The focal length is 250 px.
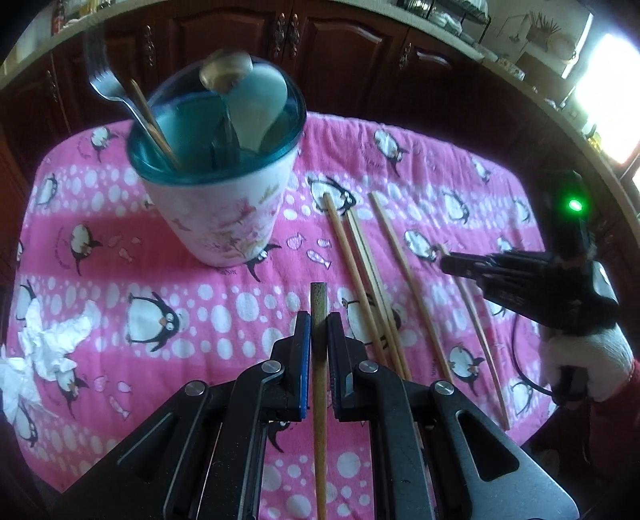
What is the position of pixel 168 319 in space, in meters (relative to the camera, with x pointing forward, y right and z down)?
(0.170, -0.120, 0.047)

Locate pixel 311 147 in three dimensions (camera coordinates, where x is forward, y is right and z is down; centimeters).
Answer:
(26.8, -0.5, -13.3)

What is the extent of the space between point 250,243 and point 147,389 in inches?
5.74

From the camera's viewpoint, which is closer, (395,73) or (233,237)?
(233,237)

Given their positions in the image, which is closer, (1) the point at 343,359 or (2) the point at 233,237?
(1) the point at 343,359

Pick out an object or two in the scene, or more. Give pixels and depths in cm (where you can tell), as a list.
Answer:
- crumpled white tissue (43, 352)
- pink penguin towel (224, 315): 18.5 cm
- brown wooden chopstick (319, 296): 11.8 cm
- fork (104, 86)

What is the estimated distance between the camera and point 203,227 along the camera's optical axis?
143 millimetres

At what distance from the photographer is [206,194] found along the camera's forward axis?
115mm

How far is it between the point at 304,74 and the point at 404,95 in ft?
1.357

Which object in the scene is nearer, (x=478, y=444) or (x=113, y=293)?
(x=478, y=444)

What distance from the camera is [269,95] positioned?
149mm

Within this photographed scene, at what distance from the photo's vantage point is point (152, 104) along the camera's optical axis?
12.0 cm

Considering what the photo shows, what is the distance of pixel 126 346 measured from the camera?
0.485 feet

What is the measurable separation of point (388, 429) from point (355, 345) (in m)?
0.045

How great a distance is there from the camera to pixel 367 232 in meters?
0.260

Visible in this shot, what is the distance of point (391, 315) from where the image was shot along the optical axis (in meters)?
0.212

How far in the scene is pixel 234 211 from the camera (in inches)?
5.40

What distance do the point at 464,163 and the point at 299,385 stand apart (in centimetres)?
39.9
